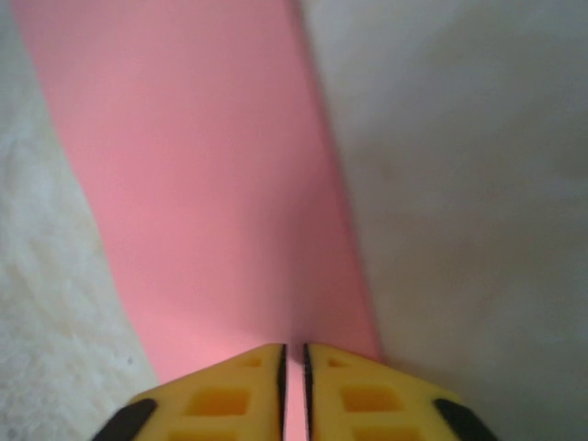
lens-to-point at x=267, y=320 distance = 9.8cm
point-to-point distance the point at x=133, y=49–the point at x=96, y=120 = 2.9cm
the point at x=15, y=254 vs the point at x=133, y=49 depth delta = 9.1cm
